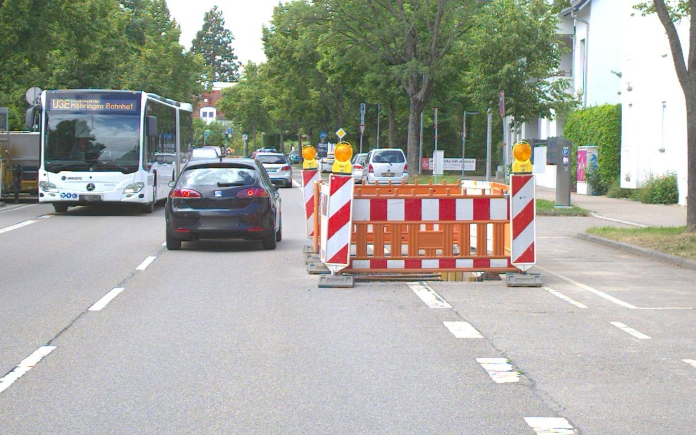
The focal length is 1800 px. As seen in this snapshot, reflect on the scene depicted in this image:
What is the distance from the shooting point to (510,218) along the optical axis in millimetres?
20966

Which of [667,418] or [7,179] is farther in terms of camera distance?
[7,179]

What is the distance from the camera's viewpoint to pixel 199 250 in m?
28.1

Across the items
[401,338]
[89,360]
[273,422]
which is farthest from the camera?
[401,338]

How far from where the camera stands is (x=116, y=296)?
64.0 ft

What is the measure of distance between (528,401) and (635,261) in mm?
14961

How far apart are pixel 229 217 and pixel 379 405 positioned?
16350 millimetres

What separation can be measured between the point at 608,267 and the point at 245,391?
13650mm

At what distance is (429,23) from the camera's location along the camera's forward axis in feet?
260

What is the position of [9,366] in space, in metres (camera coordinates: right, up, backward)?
(-2.42, -1.06, -12.87)

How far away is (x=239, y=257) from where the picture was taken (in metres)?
26.6

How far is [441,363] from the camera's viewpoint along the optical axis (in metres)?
13.2

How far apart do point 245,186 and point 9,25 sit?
110ft

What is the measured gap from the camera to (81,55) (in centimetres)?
6197

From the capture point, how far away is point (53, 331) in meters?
15.6

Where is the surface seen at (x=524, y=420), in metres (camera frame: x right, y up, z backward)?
(1.03, -1.18, -10.53)

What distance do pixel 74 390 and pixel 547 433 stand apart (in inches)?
133

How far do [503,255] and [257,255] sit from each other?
3905 millimetres

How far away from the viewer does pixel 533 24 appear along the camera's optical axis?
49.5m

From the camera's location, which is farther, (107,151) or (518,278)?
(107,151)

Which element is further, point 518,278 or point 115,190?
point 115,190

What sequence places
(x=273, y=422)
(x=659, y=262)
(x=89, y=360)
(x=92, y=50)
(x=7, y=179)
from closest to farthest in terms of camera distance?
(x=273, y=422)
(x=89, y=360)
(x=659, y=262)
(x=7, y=179)
(x=92, y=50)

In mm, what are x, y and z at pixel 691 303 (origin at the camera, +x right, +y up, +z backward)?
(3605, -890, -18895)
